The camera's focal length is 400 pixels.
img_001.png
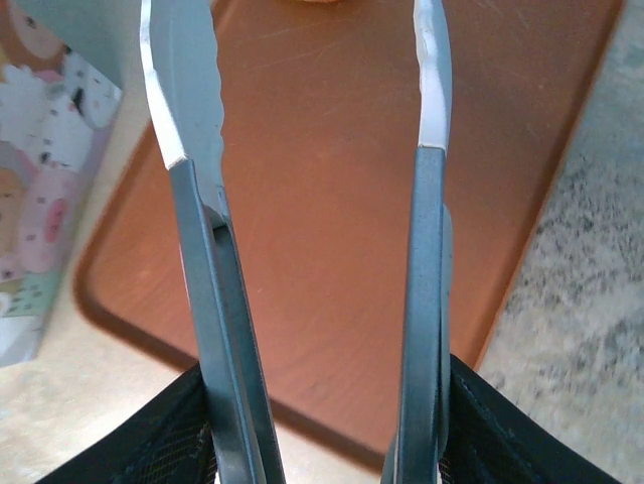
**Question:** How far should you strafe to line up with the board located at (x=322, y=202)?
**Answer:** left 0.4 cm

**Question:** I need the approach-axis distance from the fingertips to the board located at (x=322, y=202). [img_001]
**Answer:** 18.3 cm

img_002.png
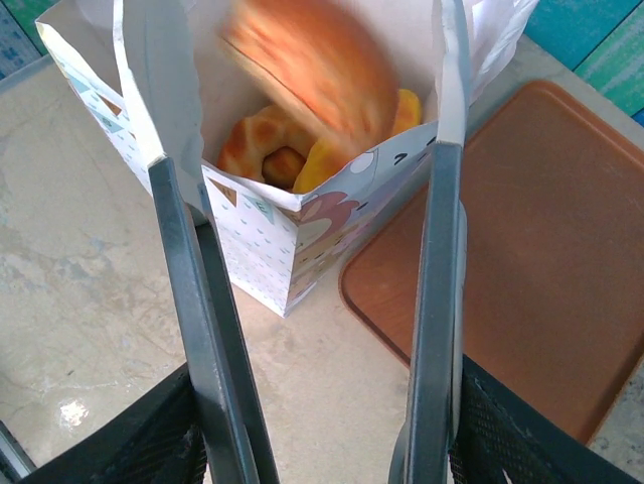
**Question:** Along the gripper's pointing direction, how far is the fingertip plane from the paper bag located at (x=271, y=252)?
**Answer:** 9.7 cm

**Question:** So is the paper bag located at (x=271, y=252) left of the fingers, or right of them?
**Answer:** left

